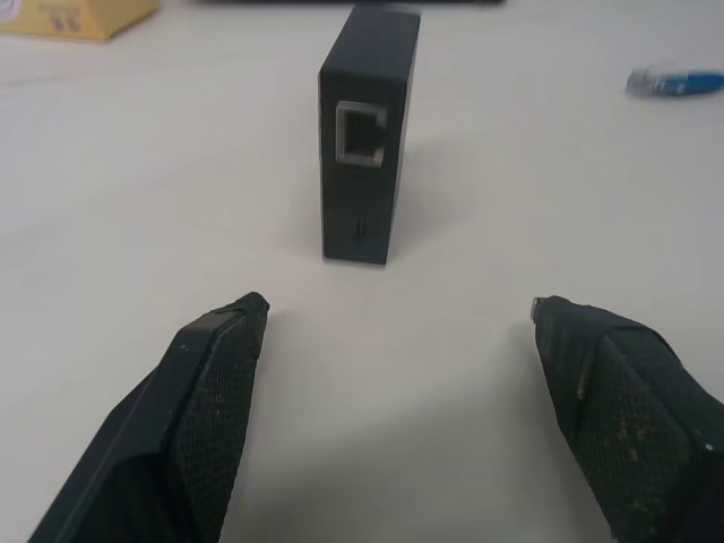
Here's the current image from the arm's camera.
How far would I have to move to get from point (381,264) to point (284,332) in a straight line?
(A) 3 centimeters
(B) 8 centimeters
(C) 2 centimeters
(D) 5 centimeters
(A) 3 centimeters
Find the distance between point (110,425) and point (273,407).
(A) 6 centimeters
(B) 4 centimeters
(B) 4 centimeters
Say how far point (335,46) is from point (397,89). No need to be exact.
2 centimeters.
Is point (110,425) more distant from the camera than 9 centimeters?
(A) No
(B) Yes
(A) No
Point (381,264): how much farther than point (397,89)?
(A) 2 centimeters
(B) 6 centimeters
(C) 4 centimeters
(C) 4 centimeters
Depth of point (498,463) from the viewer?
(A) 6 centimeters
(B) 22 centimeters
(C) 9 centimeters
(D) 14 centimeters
(C) 9 centimeters
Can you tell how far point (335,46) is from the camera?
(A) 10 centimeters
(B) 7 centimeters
(A) 10 centimeters
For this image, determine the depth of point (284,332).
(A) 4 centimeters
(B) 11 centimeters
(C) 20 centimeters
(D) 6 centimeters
(B) 11 centimeters
